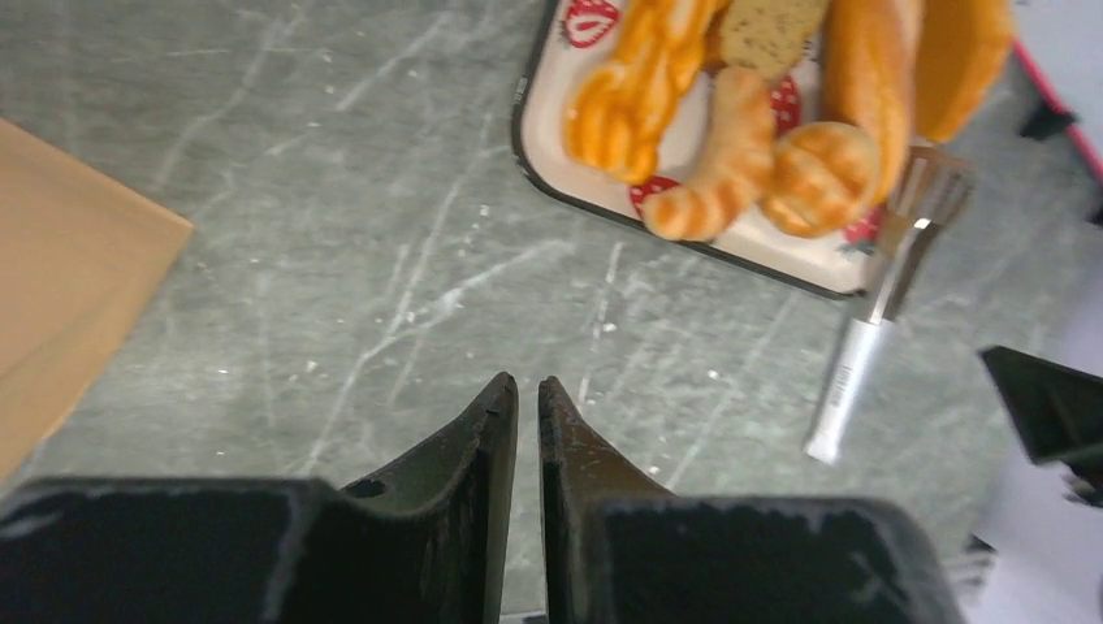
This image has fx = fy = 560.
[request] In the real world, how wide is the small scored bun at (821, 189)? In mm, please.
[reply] 65
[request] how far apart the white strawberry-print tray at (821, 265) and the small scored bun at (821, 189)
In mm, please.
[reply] 124
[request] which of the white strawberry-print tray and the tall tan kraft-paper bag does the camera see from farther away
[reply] white strawberry-print tray
